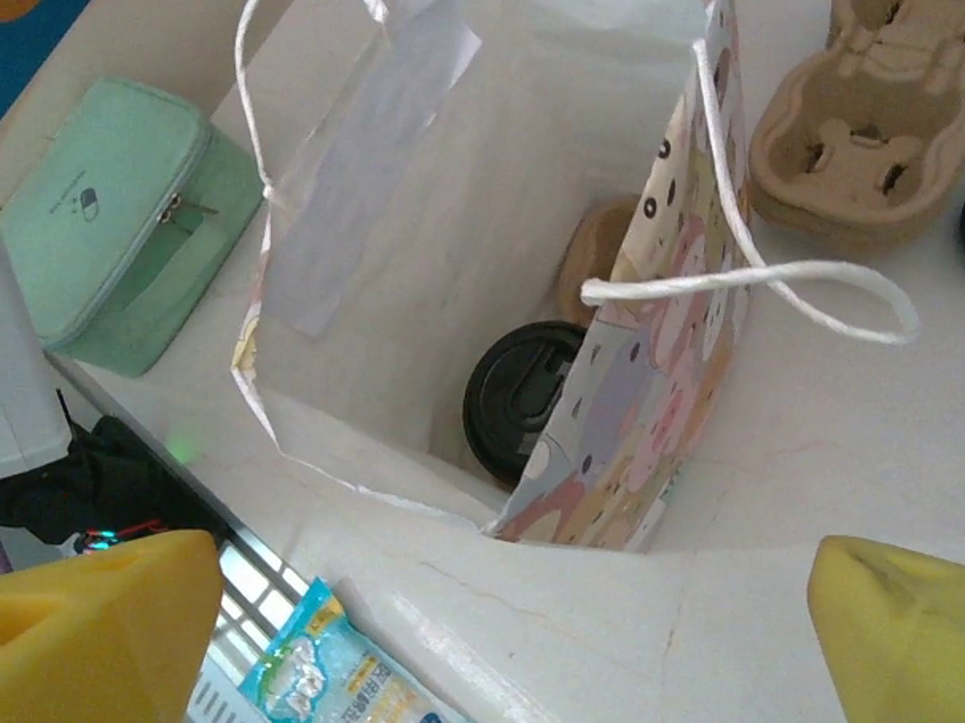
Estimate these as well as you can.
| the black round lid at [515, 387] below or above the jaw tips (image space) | above |
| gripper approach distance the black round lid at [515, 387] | 21 centimeters |
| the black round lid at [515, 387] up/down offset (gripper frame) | down 9 centimeters |
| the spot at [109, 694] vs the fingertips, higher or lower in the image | lower |
